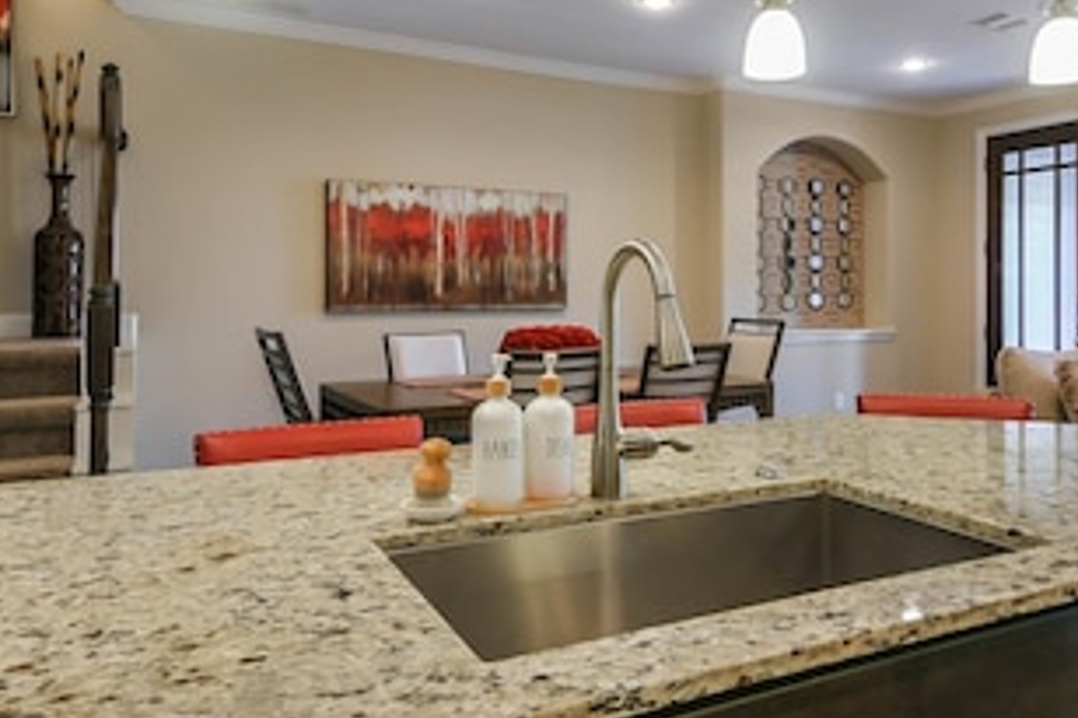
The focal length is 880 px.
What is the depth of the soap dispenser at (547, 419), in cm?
133.6
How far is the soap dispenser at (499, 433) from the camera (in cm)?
129.8
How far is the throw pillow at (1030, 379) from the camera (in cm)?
376.2
